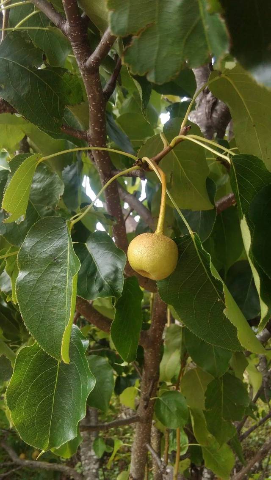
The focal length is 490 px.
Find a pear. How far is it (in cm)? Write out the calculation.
Location: (153, 255)
Endpoints: (128, 247), (176, 263)
Apparent size = √((176 − 128)² + (263 − 247)²) = 51 px
Real size ≈ 3.4 cm
Depth = focal length × real size ÷ apparent size = 490 × 3.4 ÷ 51 = 32.7 cm
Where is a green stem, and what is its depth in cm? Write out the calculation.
Location: (88, 148)
Endpoints: (40, 160), (134, 155)
Apparent size = √((134 − 40)² + (160 − 155)²) = 94 px
Real size ≈ 7.3 cm
Depth = focal length × real size ÷ apparent size = 490 × 7.3 ÷ 94 = 38.1 cm
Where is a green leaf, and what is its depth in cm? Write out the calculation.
Location: (48, 284)
Endpoints: (45, 218), (51, 355)
Apparent size = √((51 − 45)² + (355 − 218)²) = 137 px
Real size ≈ 9.2 cm
Depth = focal length × real size ÷ apparent size = 490 × 9.2 ÷ 137 = 32.9 cm
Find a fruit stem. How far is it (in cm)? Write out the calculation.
Location: (163, 195)
Endpoints: (147, 156), (162, 234)
Apparent size = √((162 − 147)² + (234 − 156)²) = 79 px
Real size ≈ 5.4 cm
Depth = focal length × real size ÷ apparent size = 490 × 5.4 ÷ 79 = 33.5 cm
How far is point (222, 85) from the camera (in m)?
0.39
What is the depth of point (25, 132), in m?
0.52
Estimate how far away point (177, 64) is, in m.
0.23
